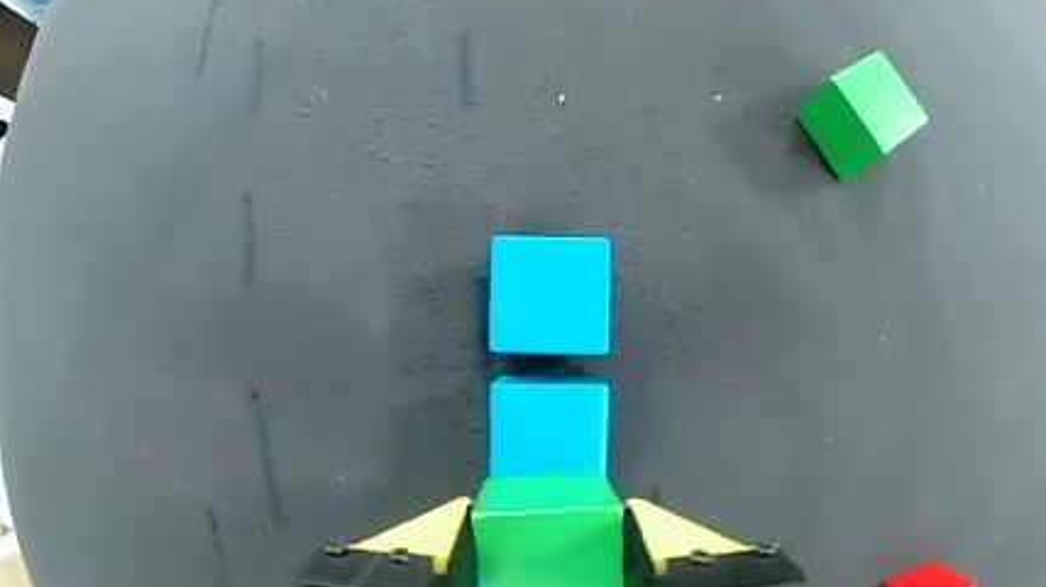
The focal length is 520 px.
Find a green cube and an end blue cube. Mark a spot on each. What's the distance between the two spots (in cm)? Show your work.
Green cube: at (863, 111), depth ≈ 13.1 cm
End blue cube: at (551, 294), depth ≈ 12.8 cm
Difference in the image plane ≈ 11.5 cm
Depth difference = 13.1 - 12.8 = 0.3 cm
Total distance = sqrt(difference in the image plane^2 + depth difference^2) = sqrt(11.5^2 + 0.3^2) = 11.5 cm
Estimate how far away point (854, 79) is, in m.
0.132
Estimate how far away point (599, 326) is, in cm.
12.8
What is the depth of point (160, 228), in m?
0.160
